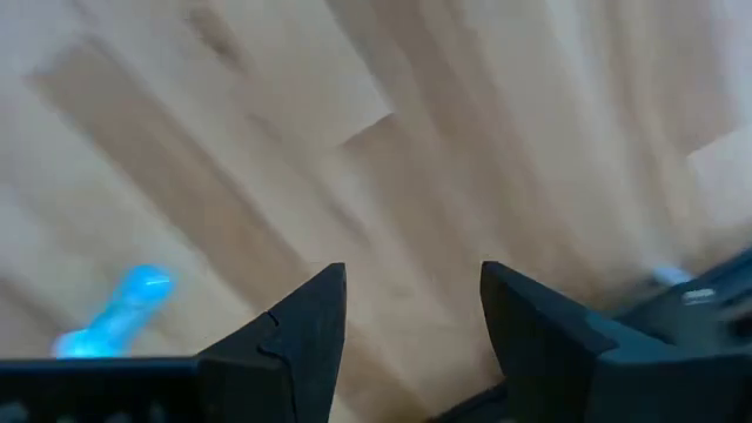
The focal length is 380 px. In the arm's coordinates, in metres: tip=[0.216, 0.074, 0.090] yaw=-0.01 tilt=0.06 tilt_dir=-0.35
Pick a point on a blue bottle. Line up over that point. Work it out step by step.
Blue bottle: at (118, 316)
Spot straight below the gripper: (393, 174)
Offset right in the image: about -0.156 m
Offset up in the image: about -0.076 m
Image right, in the arm's axes = (cos(yaw), sin(yaw)) = (cos(-0.01), sin(-0.01)) = (1.000, -0.010)
Image up, in the arm's axes = (-sin(yaw), cos(yaw)) = (0.010, 1.000)
Move = offset right * image right + offset up * image up = -0.156 * (1.000, -0.010) + (-0.076) * (0.010, 1.000) = (-0.157, -0.074) m
Goal = tip + move = (0.216, 0.074) + (-0.157, -0.074) = (0.059, 0.000) m
Length of the move = sqrt((-0.157)^2 + (-0.074)^2) = 0.174 m
Lined up to begin with (within 0.02 m)? 0.174 >= 0.02, so no
